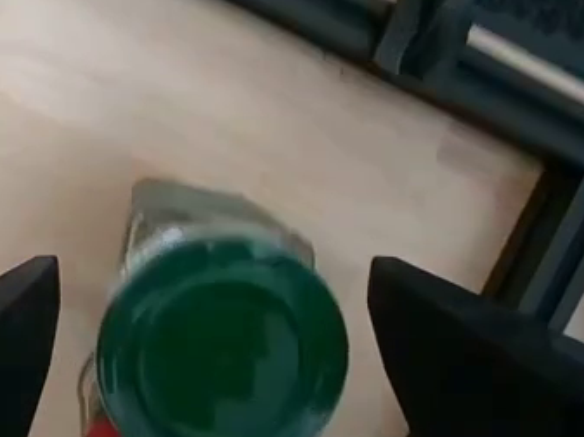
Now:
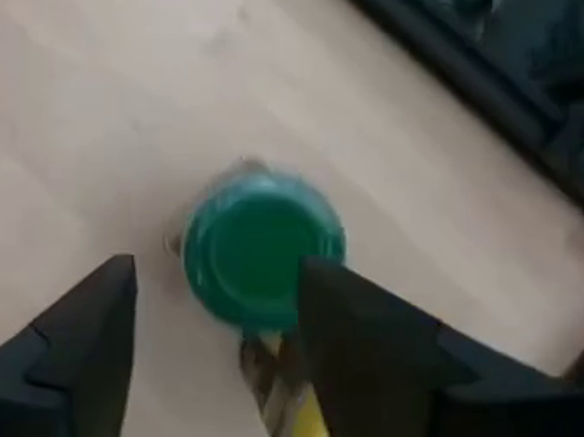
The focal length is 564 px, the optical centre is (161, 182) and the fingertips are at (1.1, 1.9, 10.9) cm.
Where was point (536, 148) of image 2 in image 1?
[366, 57]
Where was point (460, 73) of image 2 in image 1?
out of view
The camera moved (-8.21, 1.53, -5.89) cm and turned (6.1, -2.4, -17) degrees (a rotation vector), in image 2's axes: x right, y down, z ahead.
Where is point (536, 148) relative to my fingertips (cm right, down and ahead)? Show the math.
Match in image 1: (366, 57)
Lens distortion: small
Without the rotation = (366, 57) rotated by (-6.1, 2.4, 17) degrees = (409, 185)
Parallax in x = 409 - 536 = -127 px
Pixels from centre = 409 - 161 = 248 px
Depth = (focal length * move right - pixels from centre * move ahead) / parallax = (564 * (-8.21) - 248 * (-5.89)) / (-127) = (-4630.44 - (-1460.72)) / (-127) = -3169.72 / (-127) = 25.0 cm
Right of the camera: about 16.8 cm
Down from the camera: about -1.5 cm
From the fingertips = (right, down, depth) - fingertips = (16.8, -1.5, 25.0) - (1.1, 1.9, 10.9) = (15.7, -3.4, 14.1) cm
Would the fingertips close on that exact spot? no
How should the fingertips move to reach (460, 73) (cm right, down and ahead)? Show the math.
Match in image 1: out of view, so can't triangulate
Depth by eye: about 24.6 cm
Right of the camera = (x - centre x) * depth / focal length = (460 - 161) * 24.6 / 564 = 13.0 cm
Down from the camera = (y - centre y) * depth / focal length = (73 - 182) * 24.6 / 564 = -4.8 cm
From the fingertips = (right, down, depth) - fingertips = (13.0, -4.8, 24.6) - (1.1, 1.9, 10.9) = (11.9, -6.7, 13.7) cm
Would the fingertips close on that exact spot? no
